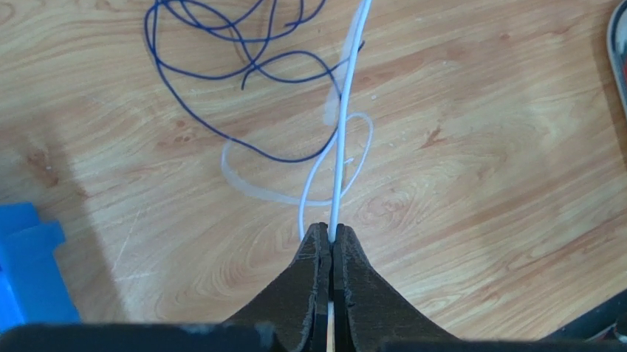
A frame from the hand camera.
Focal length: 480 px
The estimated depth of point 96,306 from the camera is 13in.
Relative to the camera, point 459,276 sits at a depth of 15in.
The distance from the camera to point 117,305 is 13in.
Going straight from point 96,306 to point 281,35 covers 9in.
